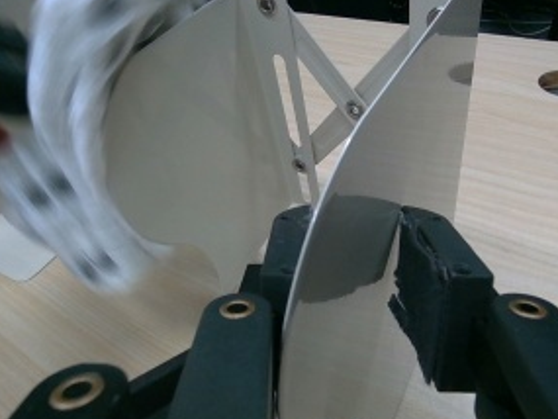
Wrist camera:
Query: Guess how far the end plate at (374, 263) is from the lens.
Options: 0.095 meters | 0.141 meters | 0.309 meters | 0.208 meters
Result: 0.095 meters
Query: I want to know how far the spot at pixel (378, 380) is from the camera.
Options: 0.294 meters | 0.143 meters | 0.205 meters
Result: 0.143 meters
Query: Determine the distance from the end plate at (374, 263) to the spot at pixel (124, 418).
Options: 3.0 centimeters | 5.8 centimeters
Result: 5.8 centimeters
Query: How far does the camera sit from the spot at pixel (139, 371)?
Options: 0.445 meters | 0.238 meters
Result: 0.238 meters
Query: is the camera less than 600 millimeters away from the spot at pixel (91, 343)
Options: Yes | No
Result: Yes
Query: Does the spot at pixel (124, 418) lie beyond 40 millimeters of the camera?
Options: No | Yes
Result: Yes
